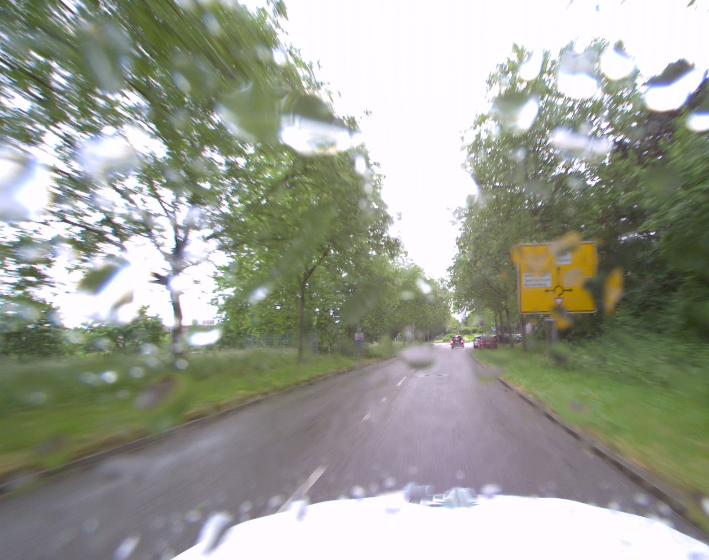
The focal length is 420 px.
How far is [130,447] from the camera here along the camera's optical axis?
7009mm

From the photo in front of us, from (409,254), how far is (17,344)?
41.6 m

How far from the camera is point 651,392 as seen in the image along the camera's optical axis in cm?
741

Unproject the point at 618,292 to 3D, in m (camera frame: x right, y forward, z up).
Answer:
(12.62, 18.06, -0.49)

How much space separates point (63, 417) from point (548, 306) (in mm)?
13302

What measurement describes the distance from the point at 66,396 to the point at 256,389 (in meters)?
3.95

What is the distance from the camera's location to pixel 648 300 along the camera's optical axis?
1546cm

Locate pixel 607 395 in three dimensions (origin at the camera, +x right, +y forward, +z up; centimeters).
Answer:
(515, 750, -227)

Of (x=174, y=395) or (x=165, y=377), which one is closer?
(x=174, y=395)

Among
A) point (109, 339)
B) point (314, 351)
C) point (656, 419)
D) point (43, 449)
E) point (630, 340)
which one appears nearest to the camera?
point (656, 419)

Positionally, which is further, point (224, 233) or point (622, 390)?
point (224, 233)

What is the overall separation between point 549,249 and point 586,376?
5417 millimetres

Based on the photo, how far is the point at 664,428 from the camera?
461 centimetres

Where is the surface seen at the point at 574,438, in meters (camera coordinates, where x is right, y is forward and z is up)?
(3.24, 5.46, -2.28)

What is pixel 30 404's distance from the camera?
960 cm

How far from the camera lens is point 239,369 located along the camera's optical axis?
58.1 ft

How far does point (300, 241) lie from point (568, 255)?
9.46 metres

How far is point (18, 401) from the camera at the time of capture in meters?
9.53

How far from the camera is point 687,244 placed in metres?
9.60

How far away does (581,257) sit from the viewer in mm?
13879

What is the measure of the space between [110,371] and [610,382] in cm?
1297

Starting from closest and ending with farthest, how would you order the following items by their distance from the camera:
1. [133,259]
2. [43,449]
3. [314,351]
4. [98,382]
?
[43,449]
[98,382]
[133,259]
[314,351]

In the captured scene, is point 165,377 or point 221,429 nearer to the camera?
point 221,429
